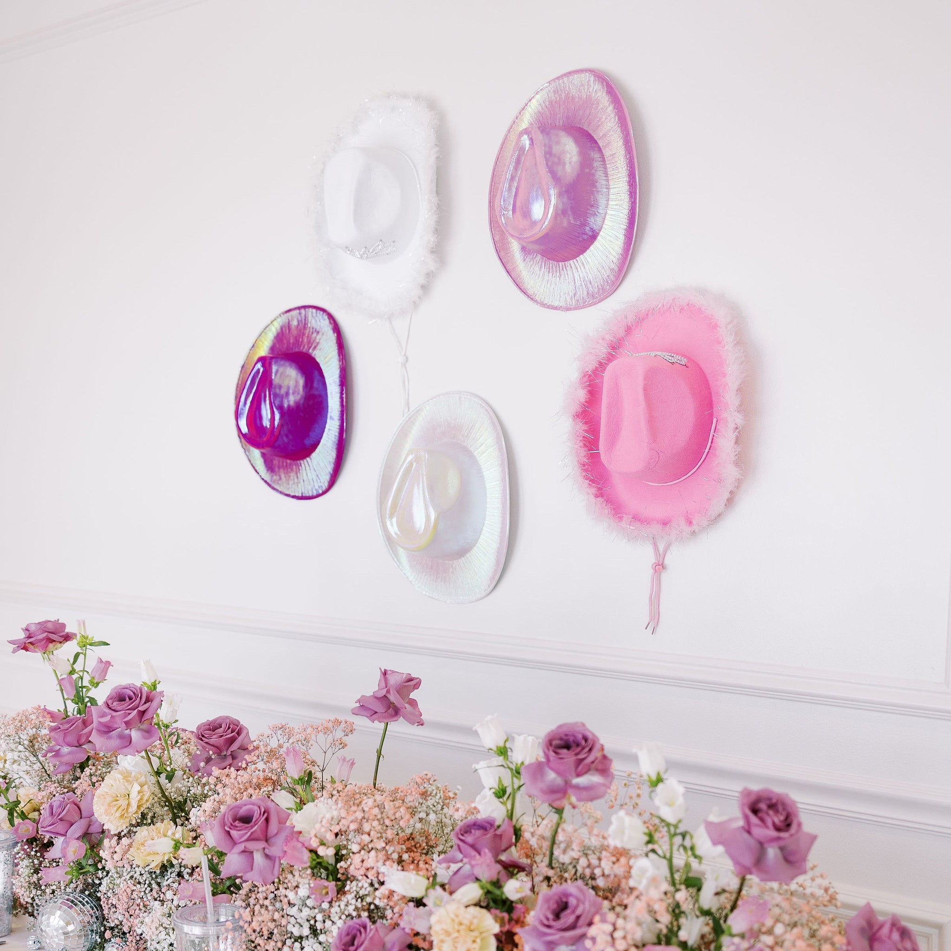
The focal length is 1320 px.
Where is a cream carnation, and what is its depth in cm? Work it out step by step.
Location: (121, 798)
Edges: (103, 824), (138, 771)
Apparent span = √((138 − 103)² + (824 − 771)²) = 64 px
Real span ≈ 7.7 cm
Depth = focal length × real span ÷ apparent span = 1320 × 7.7 ÷ 64 = 158.8 cm
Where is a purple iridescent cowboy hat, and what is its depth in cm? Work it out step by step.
Location: (567, 193)
Edges: (557, 309), (576, 69)
Apparent span = √((576 − 557)² + (309 − 69)²) = 241 px
Real span ≈ 34.4 cm
Depth = focal length × real span ÷ apparent span = 1320 × 34.4 ÷ 241 = 188.4 cm
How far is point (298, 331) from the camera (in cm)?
217.5
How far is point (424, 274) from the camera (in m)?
2.03
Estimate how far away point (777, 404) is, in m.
1.78
